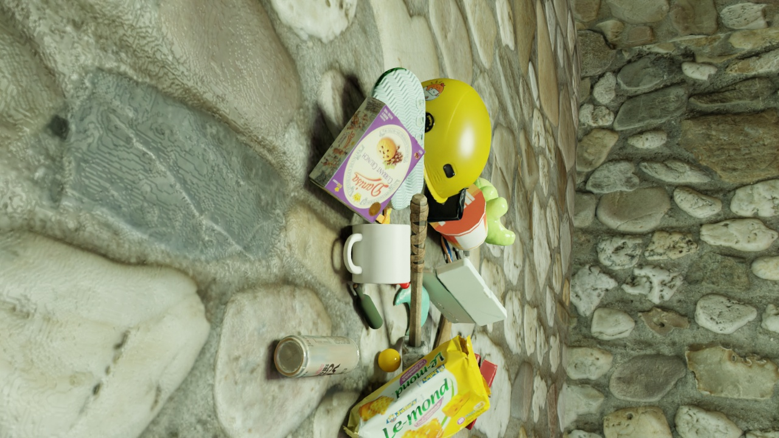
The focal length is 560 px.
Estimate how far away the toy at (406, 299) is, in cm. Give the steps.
Edge pixels: (421, 288), (421, 327)
Actual span ≈ 7.4 cm
Span in pixels = 327 − 288 = 39 px
Depth = focal length × actual span ÷ span in pixels = 560 × 7.4 ÷ 39 = 106.3 cm
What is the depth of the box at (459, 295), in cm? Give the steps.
Edge pixels: (442, 265), (486, 324)
Actual span ≈ 14.6 cm
Span in pixels = √((486 − 442)² + (324 − 265)²) = 74 px
Depth = focal length × actual span ÷ span in pixels = 560 × 14.6 ÷ 74 = 110.5 cm
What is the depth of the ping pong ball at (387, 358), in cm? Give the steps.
Edge pixels: (389, 348), (389, 372)
Actual span ≈ 4.2 cm
Span in pixels = 372 − 348 = 24 px
Depth = focal length × actual span ÷ span in pixels = 560 × 4.2 ÷ 24 = 98.0 cm
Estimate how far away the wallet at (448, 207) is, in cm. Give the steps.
Edge pixels: (424, 193), (465, 193)
Actual span ≈ 8.5 cm
Span in pixels = 465 − 424 = 41 px
Depth = focal length × actual span ÷ span in pixels = 560 × 8.5 ÷ 41 = 116.1 cm
